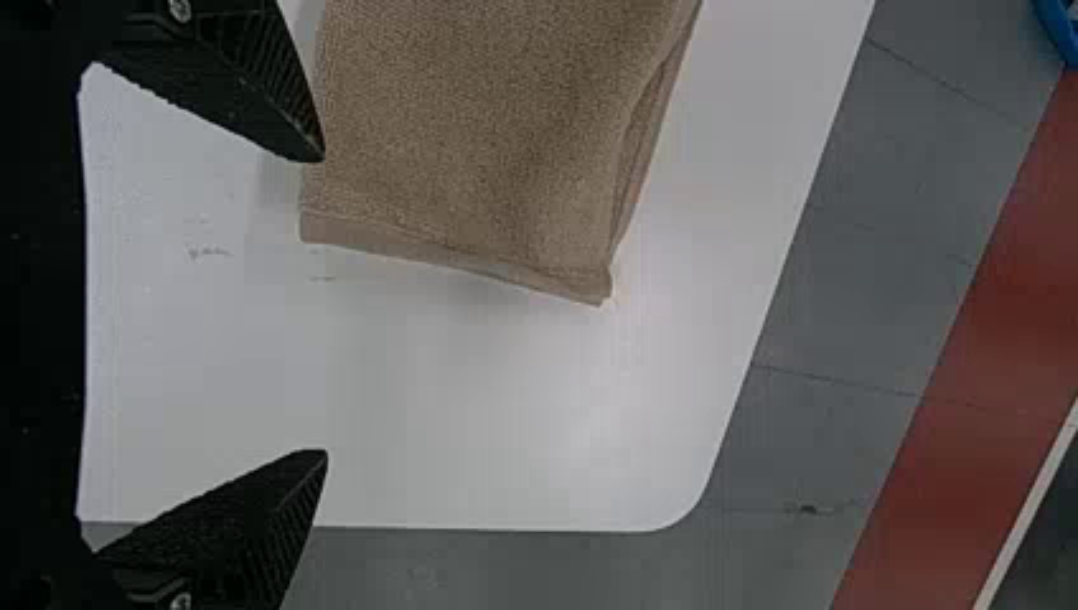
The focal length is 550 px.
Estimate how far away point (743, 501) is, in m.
1.551
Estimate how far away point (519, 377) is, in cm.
31.2
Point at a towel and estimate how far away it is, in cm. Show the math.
Position in the image: (491, 100)
Edge pixels: (315, 81), (648, 153)
Span in the image = √((648 - 315)² + (153 - 81)²) = 341 px
True span ≈ 16.3 cm
Depth = focal length × true span / span in the image = 550 × 16.3 / 341 = 26.3 cm
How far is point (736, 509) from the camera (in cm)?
154.9
